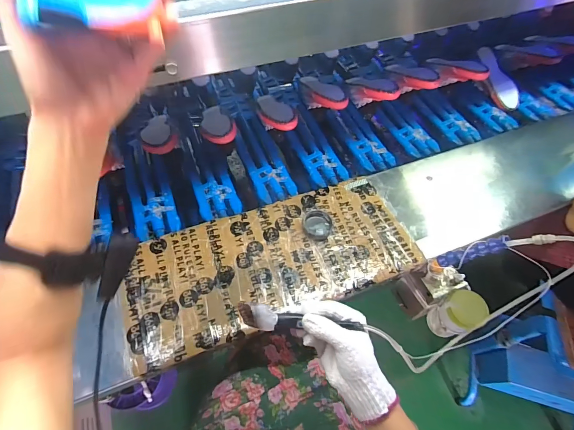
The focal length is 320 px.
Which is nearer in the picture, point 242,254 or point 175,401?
point 242,254

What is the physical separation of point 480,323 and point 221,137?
64.5 cm

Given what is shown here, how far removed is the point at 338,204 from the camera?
0.692 m

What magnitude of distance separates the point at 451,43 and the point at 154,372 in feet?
4.385

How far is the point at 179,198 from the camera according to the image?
2.916 feet

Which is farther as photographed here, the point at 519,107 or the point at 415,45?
the point at 415,45

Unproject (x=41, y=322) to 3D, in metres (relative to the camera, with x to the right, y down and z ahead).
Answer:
(-0.220, 0.096, 0.283)

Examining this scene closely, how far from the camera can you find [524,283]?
559 millimetres

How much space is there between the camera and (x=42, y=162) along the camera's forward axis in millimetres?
277

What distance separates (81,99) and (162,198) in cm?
47.3

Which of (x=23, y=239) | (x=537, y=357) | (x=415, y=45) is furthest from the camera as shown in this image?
(x=415, y=45)

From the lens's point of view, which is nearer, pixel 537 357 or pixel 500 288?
pixel 500 288

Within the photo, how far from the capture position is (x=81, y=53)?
0.264 m

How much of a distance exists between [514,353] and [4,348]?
1222mm

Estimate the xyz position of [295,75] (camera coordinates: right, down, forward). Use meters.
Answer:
(0.027, -0.437, 0.988)

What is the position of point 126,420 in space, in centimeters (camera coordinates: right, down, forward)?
(-51.1, 65.6, 100.2)

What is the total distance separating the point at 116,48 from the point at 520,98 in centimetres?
114.8

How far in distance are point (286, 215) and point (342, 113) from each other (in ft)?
1.313

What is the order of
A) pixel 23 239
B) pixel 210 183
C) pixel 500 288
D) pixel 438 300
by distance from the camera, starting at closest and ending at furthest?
pixel 23 239
pixel 500 288
pixel 438 300
pixel 210 183

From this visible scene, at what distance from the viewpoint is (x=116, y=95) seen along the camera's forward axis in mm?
282

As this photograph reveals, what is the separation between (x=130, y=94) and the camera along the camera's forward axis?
0.939 ft

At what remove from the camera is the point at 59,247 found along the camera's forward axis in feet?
0.950

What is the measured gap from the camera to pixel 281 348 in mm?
715
